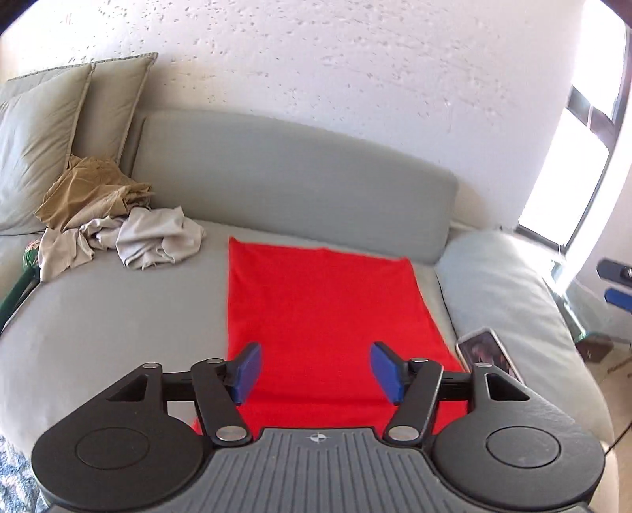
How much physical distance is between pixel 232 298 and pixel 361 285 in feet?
0.831

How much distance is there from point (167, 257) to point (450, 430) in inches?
21.45

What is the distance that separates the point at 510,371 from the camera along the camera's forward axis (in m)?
0.414

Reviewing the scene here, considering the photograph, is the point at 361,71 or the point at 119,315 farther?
the point at 361,71

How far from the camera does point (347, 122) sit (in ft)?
2.377

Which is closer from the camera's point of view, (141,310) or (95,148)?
(141,310)

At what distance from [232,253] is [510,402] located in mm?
548

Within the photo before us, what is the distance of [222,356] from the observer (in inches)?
14.59

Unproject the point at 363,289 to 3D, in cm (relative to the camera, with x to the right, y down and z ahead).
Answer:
(8.5, 2.3, 57.2)

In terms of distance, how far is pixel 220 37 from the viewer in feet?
1.872

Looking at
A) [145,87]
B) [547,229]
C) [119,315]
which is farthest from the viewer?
[547,229]

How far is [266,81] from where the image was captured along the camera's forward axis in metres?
0.658

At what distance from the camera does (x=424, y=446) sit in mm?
56

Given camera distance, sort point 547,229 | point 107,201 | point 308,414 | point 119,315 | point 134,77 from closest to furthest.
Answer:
point 308,414 → point 119,315 → point 107,201 → point 134,77 → point 547,229

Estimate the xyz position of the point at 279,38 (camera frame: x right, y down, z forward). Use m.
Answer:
(-0.106, -0.638, 0.582)

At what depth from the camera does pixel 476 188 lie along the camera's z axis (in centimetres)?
80.8

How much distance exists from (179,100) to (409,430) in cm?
93.8

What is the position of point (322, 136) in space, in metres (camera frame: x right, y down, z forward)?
(0.008, -0.346, 0.663)

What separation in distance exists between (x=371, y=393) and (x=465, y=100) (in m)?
0.803

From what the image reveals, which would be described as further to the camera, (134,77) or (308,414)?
(134,77)

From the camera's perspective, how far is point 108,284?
410 millimetres

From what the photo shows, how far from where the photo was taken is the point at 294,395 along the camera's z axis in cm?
32.7

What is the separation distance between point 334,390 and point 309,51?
2.571 feet
